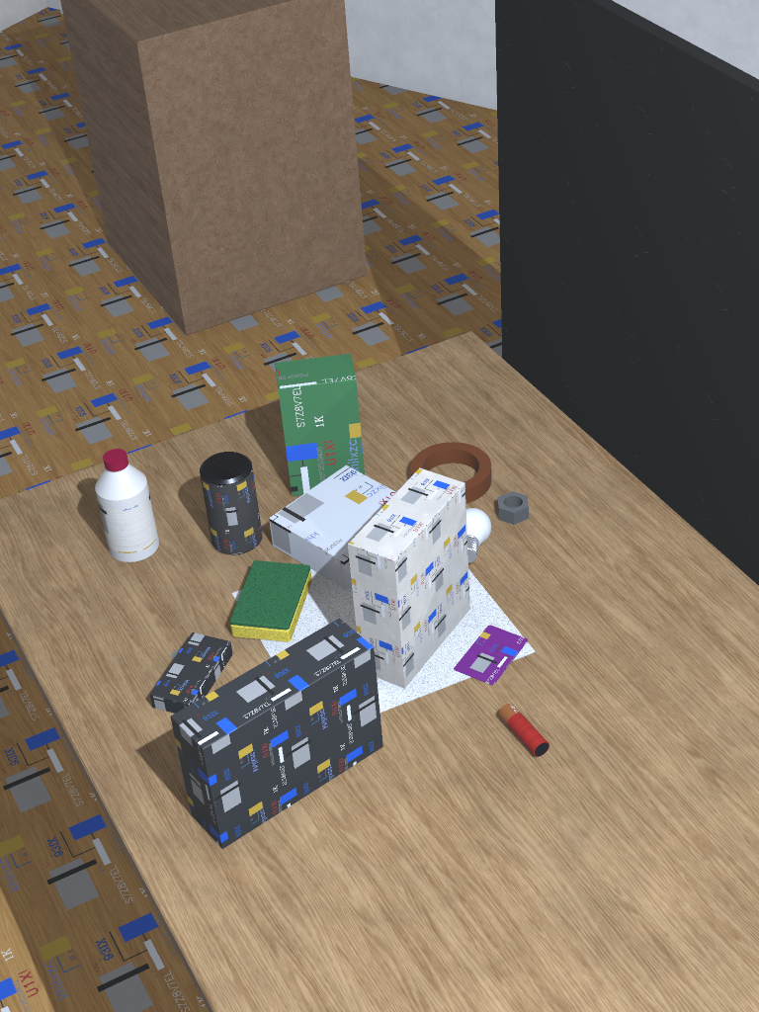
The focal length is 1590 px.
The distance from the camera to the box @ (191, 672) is 1.85 m.
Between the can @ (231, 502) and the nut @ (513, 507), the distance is 0.37 m.
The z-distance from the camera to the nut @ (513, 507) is 2.07 m.
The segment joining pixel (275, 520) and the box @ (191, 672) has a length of 0.26 m.
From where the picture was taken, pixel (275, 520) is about 2.01 m away.
